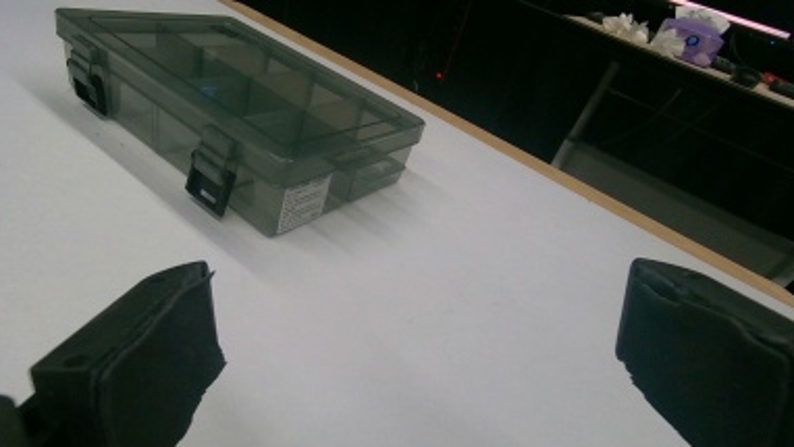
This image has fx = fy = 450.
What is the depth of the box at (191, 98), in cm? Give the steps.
Real size ~ 21.3 cm
Edges: (56, 26), (367, 192)
Size in pixels = sqrt((367 - 56)**2 + (192 - 26)**2) = 353 px
Depth = focal length * real size / size in pixels = 450 * 21.3 / 353 = 27.2 cm
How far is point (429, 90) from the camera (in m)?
1.997
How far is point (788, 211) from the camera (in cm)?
132.1
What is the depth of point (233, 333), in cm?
18.1
